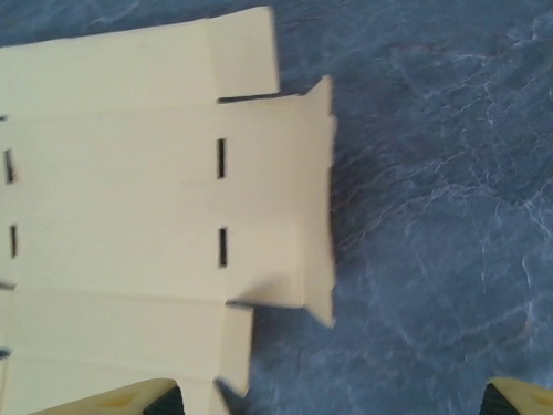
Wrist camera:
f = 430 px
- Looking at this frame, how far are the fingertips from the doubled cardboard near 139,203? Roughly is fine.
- approximately 19 cm
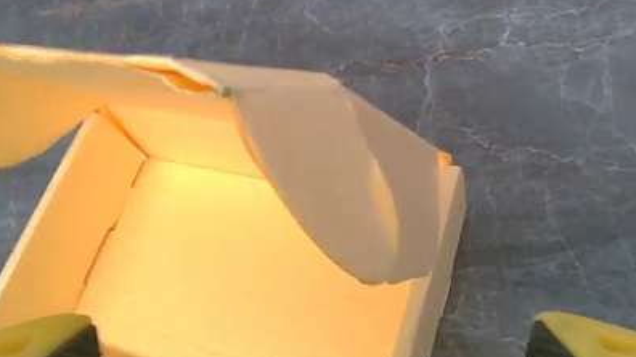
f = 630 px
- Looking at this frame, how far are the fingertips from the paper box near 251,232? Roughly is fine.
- approximately 16 cm
